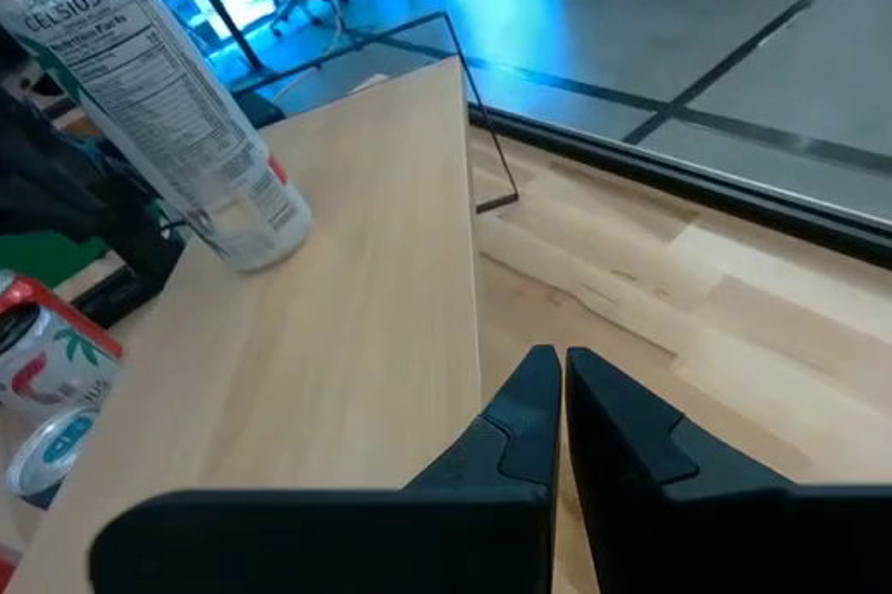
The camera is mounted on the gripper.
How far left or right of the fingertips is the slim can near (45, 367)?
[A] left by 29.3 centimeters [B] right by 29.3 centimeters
[A] left by 29.3 centimeters
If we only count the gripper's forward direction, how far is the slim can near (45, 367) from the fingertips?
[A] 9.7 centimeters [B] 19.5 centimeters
[B] 19.5 centimeters
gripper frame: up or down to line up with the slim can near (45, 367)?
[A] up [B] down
[B] down
